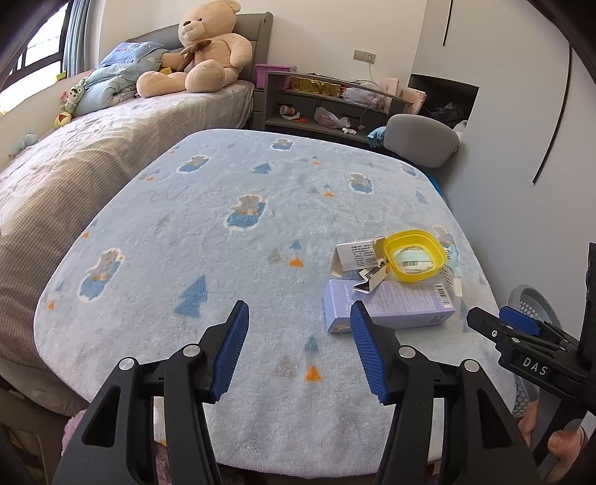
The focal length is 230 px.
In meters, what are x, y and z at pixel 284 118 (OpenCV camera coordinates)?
(-0.091, -0.830, 1.222)

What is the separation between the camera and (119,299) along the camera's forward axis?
19.4cm

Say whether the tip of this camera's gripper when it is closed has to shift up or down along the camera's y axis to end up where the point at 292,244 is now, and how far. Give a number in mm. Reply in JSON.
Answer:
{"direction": "up", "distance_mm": 48}

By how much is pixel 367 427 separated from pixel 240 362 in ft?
0.419

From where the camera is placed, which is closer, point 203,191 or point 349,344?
point 349,344

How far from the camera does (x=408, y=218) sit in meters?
0.379

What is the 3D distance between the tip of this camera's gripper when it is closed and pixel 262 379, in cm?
9.0

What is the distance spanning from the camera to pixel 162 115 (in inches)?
21.60

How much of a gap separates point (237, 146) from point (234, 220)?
28.9 cm

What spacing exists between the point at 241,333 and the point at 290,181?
340 millimetres

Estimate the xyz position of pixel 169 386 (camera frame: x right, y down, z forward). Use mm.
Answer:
(-41, 42, 56)

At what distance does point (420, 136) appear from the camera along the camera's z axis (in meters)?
0.758

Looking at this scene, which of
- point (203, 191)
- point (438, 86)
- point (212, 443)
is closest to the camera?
point (212, 443)

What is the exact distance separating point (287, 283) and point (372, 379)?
0.585 feet

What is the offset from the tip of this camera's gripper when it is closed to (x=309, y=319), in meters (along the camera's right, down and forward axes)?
(0.011, 0.029, 0.092)

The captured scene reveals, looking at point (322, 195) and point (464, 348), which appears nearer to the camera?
point (464, 348)

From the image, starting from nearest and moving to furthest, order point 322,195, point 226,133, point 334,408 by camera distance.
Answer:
point 334,408, point 322,195, point 226,133

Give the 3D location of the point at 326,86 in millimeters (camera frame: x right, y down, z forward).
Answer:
(202, -1229, 1339)

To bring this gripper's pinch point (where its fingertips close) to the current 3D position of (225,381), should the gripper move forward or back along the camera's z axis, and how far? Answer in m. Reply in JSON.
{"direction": "back", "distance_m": 0.057}

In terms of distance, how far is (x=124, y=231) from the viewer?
263 mm

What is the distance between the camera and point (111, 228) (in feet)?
0.860

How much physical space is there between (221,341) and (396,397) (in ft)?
0.226

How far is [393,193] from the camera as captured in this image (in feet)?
1.430

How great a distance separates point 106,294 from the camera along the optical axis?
193 millimetres

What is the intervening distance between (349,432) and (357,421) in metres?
0.012

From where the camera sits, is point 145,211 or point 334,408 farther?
point 145,211

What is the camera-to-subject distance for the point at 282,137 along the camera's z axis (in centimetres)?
56.9
